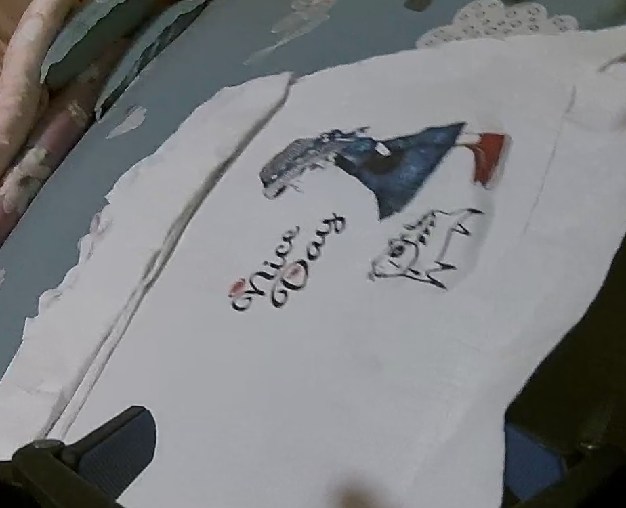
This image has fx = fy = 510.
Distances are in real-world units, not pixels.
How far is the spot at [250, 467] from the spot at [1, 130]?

41.6 inches

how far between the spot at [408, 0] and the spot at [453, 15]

3.4 inches

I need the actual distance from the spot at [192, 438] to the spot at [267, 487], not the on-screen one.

2.4 inches

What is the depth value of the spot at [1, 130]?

37.2 inches

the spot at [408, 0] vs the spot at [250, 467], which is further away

the spot at [408, 0]

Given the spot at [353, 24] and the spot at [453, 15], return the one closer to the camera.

the spot at [453, 15]

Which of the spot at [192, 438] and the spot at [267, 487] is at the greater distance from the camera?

the spot at [192, 438]

